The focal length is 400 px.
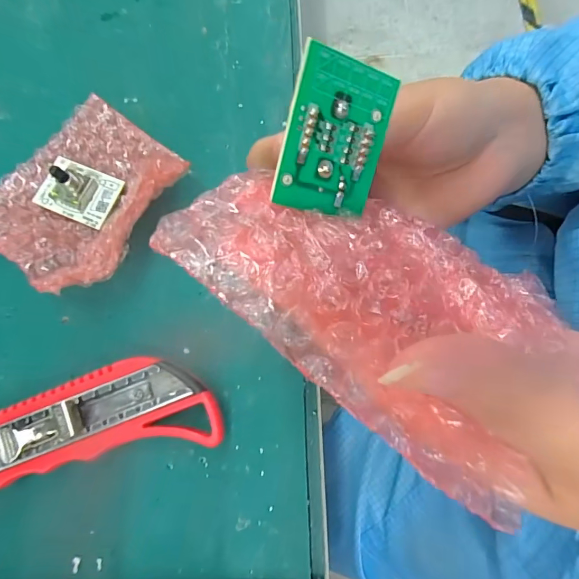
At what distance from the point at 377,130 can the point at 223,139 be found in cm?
13.9

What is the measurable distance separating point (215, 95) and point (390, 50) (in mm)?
1177

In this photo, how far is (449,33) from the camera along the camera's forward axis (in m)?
1.194

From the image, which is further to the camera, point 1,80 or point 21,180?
point 1,80

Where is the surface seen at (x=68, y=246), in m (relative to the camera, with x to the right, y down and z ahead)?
(-0.115, -0.022, 0.206)

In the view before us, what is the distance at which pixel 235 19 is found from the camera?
0.253 meters

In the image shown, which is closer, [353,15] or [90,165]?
[90,165]

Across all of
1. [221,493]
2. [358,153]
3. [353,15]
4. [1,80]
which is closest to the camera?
[358,153]

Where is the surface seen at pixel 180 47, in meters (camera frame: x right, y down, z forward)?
(-0.069, -0.153, 0.251)

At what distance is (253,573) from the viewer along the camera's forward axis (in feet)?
0.569

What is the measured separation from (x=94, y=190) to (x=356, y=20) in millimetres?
1274

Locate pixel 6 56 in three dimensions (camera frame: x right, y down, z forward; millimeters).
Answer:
(-179, -148, 251)

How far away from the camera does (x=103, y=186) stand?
218 millimetres

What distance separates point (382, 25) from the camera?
3.926 ft

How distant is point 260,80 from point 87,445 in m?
0.220

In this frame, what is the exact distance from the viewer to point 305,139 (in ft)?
0.353

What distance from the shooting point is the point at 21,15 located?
259mm

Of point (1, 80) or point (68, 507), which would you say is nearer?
point (68, 507)

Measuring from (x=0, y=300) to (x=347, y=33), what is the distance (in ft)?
4.223

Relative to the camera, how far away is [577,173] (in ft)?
0.666

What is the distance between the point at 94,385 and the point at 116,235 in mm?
69

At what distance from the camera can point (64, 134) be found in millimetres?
227

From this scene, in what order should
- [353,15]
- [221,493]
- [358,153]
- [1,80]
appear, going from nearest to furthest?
[358,153] < [221,493] < [1,80] < [353,15]
